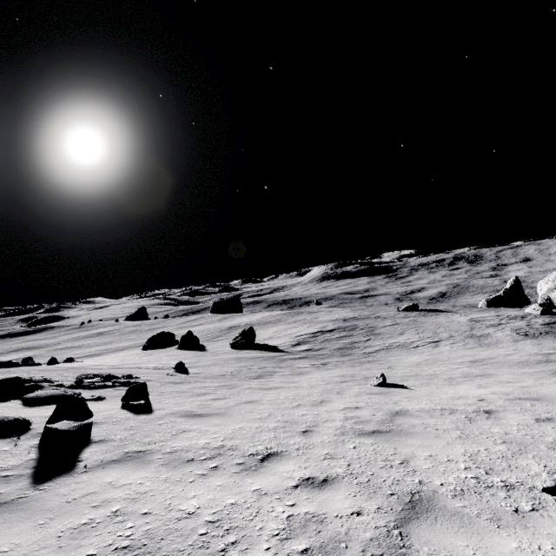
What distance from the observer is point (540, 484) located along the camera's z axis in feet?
10.9

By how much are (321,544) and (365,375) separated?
11.8 m

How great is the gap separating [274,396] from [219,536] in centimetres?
672

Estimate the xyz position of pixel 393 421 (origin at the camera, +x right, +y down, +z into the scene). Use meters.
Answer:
(2.60, 3.24, 6.27)

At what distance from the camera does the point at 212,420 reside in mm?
6477

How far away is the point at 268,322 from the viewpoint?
4906 cm

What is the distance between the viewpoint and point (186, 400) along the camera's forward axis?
8.50 metres

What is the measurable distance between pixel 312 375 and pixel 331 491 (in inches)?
433

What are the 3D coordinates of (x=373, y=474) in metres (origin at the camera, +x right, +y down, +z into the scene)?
(1.29, 2.67, 3.77)

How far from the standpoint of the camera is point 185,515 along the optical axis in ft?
9.50

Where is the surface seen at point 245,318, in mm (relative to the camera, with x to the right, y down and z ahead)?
(-7852, 9736, 67000)

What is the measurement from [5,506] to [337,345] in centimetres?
2365

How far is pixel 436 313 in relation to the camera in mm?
39250

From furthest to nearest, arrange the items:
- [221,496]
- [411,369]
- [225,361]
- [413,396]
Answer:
[225,361], [411,369], [413,396], [221,496]

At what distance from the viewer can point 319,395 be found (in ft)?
29.9

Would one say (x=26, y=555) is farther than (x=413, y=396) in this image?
No

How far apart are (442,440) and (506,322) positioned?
29.1 m

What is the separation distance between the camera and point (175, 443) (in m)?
5.00

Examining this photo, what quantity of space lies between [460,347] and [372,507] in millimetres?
20572

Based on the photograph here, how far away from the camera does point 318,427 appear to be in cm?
587

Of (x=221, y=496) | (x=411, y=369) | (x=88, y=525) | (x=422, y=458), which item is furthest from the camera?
(x=411, y=369)

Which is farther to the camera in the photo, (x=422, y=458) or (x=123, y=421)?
(x=123, y=421)

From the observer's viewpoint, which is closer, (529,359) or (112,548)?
(112,548)
